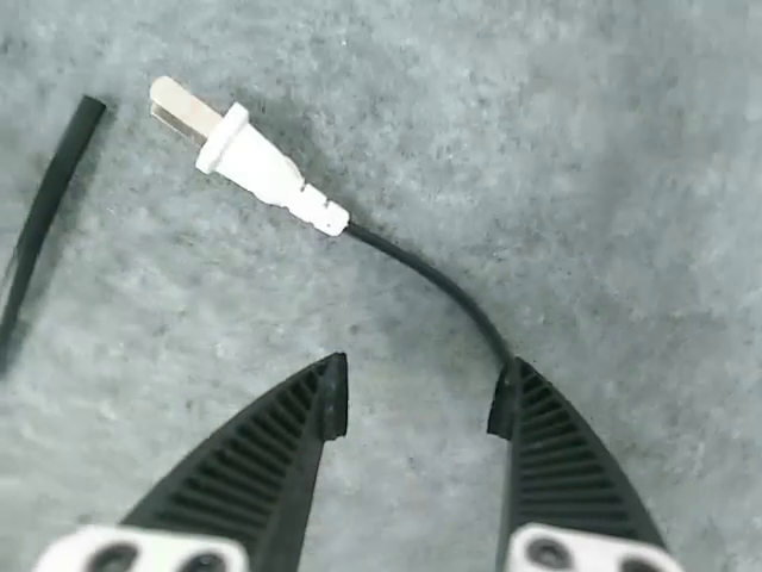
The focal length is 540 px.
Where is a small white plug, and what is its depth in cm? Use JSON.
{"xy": [236, 151], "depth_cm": 14.2}
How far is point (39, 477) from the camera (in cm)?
15.3
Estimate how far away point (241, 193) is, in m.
0.15
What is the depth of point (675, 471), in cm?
17.9
